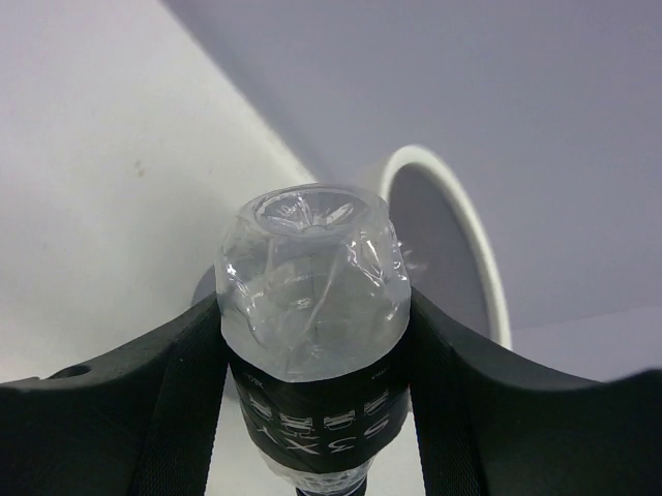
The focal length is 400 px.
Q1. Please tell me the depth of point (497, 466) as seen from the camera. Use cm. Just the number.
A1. 6.5

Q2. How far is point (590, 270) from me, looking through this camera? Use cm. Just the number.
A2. 78.7

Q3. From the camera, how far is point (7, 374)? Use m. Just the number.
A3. 0.301

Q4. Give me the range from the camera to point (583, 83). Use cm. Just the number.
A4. 53.9

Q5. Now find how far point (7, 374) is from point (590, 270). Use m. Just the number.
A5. 0.892

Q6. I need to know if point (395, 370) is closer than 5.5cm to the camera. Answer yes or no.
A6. no

